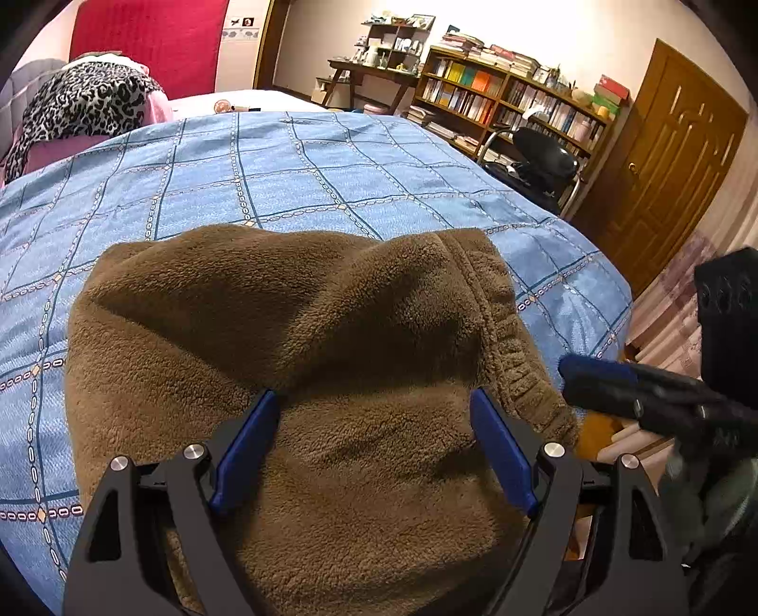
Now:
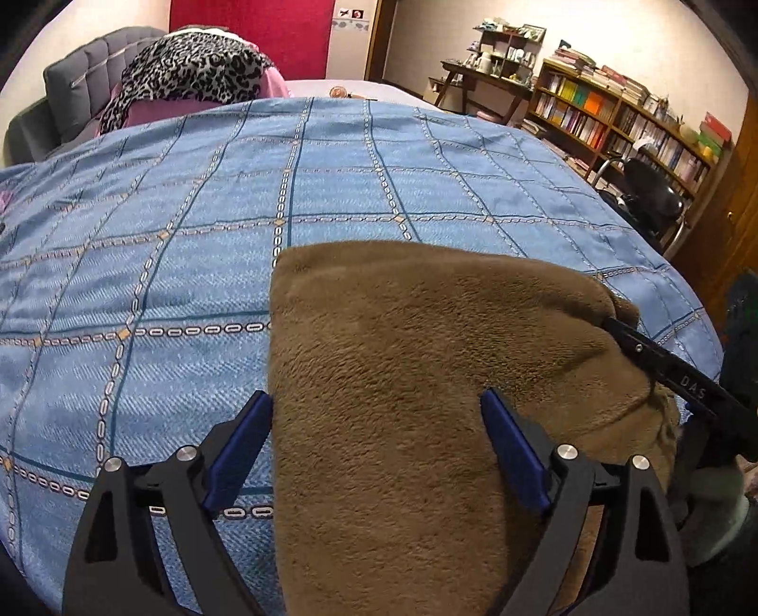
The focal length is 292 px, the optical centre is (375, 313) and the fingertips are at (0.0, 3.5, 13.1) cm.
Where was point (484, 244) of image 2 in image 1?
[331, 230]
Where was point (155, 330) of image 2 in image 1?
[56, 362]
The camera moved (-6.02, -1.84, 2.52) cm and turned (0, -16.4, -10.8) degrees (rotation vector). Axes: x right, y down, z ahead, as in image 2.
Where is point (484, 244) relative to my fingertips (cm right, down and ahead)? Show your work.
Match in image 1: (331, 230)
Lens distortion: too large to triangulate
Estimated depth ≈ 31.1 cm
Right of the camera ≈ 12.5 cm
Down from the camera ≈ -7.9 cm
From the fingertips = (right, down, depth) − fingertips = (12.5, -7.9, 31.1) − (0.0, 3.5, 13.1) = (12.5, -11.4, 18.0) cm
Between the fingers? no
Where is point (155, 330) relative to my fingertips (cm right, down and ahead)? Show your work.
Match in image 1: (56, 362)
Lens distortion: too large to triangulate
Estimated depth ≈ 17.6 cm
Right of the camera ≈ -16.8 cm
Down from the camera ≈ 1.3 cm
From the fingertips = (right, down, depth) − fingertips = (-16.8, 1.3, 17.6) − (0.0, 3.5, 13.1) = (-16.8, -2.2, 4.5) cm
Between the fingers? no
